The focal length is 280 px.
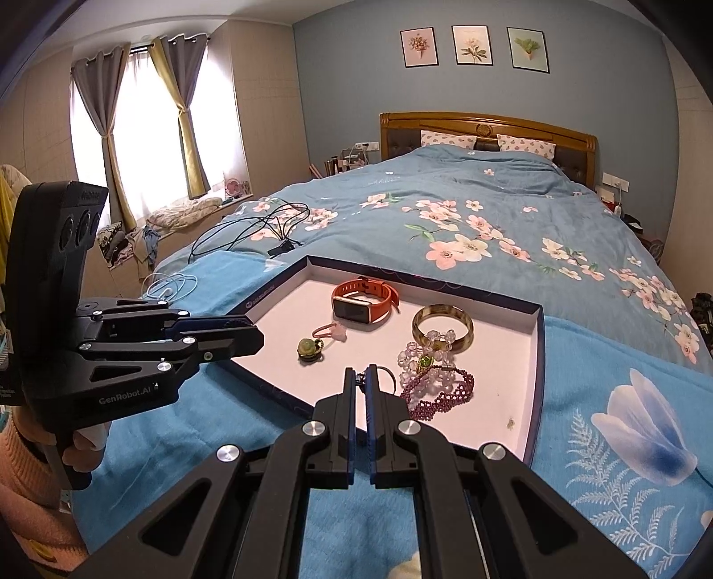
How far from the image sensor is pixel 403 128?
1894 millimetres

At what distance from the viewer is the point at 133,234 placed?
4.948 feet

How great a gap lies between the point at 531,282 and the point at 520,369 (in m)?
0.296

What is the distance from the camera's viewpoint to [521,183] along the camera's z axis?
3.892 feet

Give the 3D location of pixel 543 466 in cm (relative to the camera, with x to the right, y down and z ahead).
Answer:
(13.3, 11.3, 13.8)

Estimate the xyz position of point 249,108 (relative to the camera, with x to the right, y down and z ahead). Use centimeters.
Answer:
(-98.1, -180.6, 184.1)

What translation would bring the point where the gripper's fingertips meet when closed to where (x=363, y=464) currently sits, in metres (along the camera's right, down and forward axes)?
(0.003, 0.070, 0.037)

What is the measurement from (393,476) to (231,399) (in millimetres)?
198

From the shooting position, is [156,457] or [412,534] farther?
[156,457]

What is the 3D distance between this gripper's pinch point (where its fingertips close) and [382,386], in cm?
9.6

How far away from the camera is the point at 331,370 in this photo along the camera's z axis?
23.9 centimetres

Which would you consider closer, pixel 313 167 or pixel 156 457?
pixel 156 457

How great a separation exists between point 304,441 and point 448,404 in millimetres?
154

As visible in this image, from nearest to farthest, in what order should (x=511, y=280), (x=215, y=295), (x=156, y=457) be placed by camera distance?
(x=156, y=457) < (x=215, y=295) < (x=511, y=280)

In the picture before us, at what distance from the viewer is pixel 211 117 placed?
5.908 ft

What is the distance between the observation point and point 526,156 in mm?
1325

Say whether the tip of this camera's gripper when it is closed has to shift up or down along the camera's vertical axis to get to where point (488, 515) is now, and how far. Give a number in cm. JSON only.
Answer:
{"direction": "down", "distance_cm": 1.6}

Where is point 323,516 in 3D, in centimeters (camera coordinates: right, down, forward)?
(-2.2, 13.2, 13.6)

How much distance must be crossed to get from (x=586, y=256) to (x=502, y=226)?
0.900 feet

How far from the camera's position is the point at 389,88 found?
178.7 cm

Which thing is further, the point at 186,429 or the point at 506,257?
the point at 506,257

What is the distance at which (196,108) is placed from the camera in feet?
5.400

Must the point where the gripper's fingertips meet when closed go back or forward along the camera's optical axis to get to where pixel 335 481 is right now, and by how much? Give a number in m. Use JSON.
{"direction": "back", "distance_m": 0.063}

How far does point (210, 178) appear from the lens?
2129 mm

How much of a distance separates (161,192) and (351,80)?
6.587 ft

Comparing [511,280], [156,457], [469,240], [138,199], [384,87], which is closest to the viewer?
[156,457]

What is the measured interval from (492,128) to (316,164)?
1.864m
